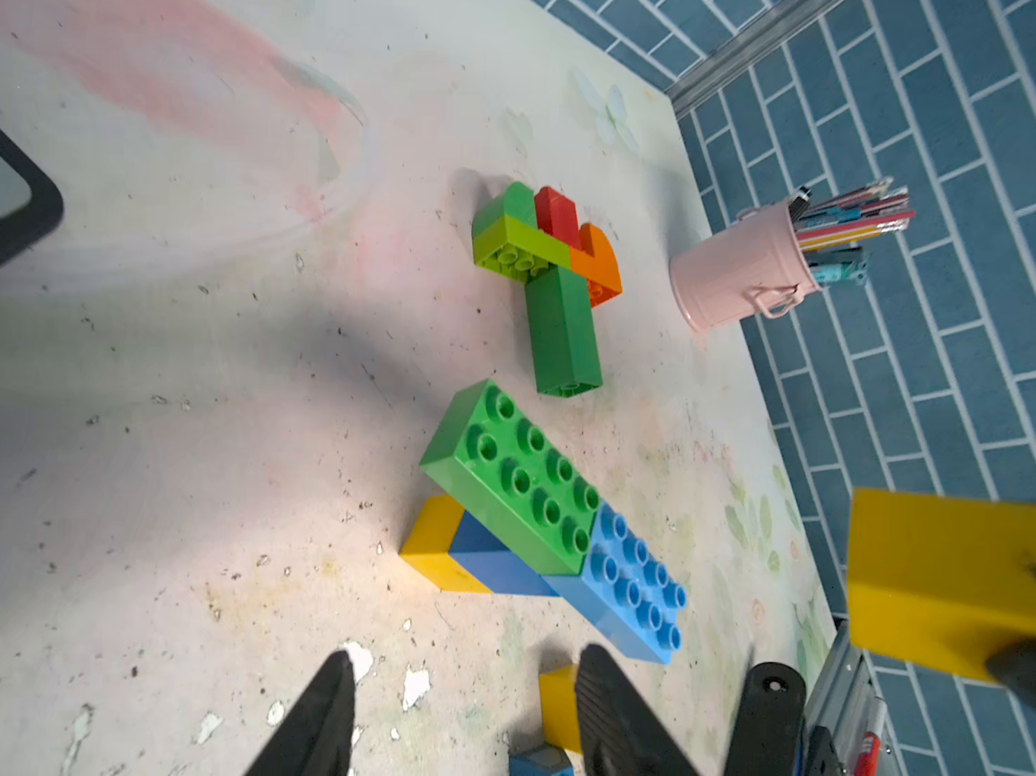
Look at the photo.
Q1. To set a sponge in the same half of the image as the yellow brick at pixel <960, 573>, should the robot put it in the right or left half?
A1. right

Q2. If a visual-servo error is the green brick at pixel <493, 463>'s pixel position minus the yellow brick at pixel <960, 573>'s, does the x part of that error point right or left?
A2. left

